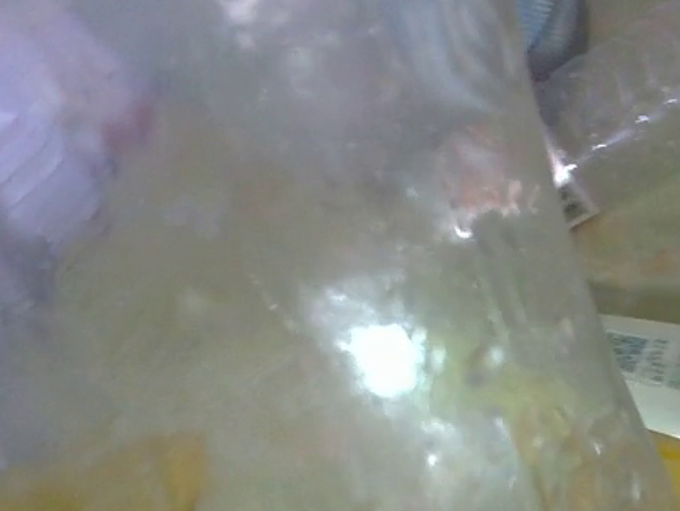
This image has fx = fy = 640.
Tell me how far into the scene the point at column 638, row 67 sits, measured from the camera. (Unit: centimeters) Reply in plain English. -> The point at column 638, row 67 appears at a camera distance of 27.2 cm.
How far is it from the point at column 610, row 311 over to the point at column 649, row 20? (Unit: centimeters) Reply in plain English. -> distance from the point at column 610, row 311 to the point at column 649, row 20 is roughly 13.7 cm
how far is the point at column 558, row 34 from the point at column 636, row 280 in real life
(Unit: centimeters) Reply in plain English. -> A string stretched from the point at column 636, row 280 to the point at column 558, row 34 would measure 13.9 cm.
